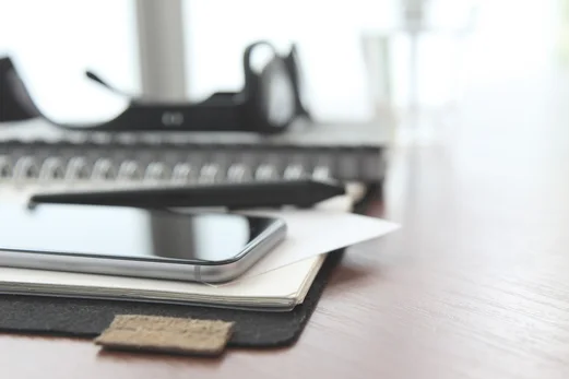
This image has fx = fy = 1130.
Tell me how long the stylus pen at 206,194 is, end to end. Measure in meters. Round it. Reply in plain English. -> Measured end to end, the stylus pen at 206,194 is approximately 0.15 m.
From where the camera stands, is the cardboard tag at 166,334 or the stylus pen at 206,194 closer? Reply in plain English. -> Of the cardboard tag at 166,334 and the stylus pen at 206,194, nearest the camera position is the cardboard tag.
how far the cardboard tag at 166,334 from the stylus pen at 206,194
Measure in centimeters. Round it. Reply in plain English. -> distance from the cardboard tag at 166,334 to the stylus pen at 206,194 is roughly 15 cm
